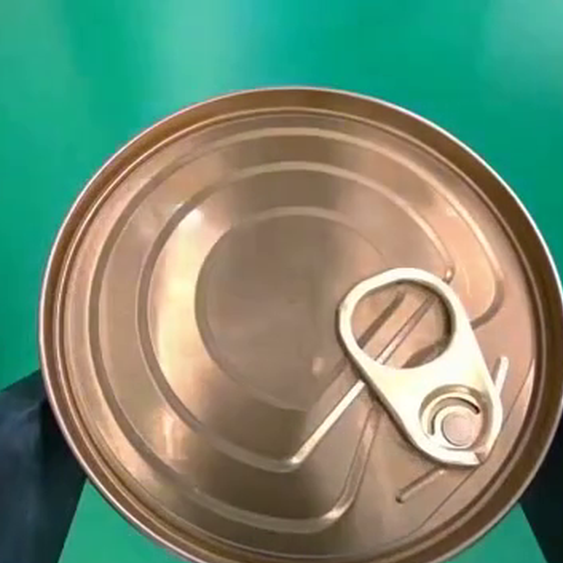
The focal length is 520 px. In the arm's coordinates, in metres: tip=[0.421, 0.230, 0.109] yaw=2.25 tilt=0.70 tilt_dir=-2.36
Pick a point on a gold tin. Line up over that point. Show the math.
Gold tin: pixel (303, 334)
Where the gripper would land: (303, 375)
Offset right in the image ≈ 0.000 m
Offset up in the image ≈ 0.001 m
Image right, in the arm's axes = (cos(yaw), sin(yaw)) = (cos(2.25), sin(2.25)) = (-0.628, 0.778)
Image up, in the arm's axes = (-sin(yaw), cos(yaw)) = (-0.778, -0.628)
Move = offset right * image right + offset up * image up = 0.000 * (-0.628, 0.778) + 0.001 * (-0.778, -0.628) = (-0.001, -0.001) m
Goal = tip + move = (0.421, 0.230) + (-0.001, -0.001) = (0.420, 0.229) m
Distance to move = sqrt((-0.001)^2 + (-0.001)^2) = 0.001 m
Already lined up (within 0.02 m)? 0.001 < 0.02, so yes
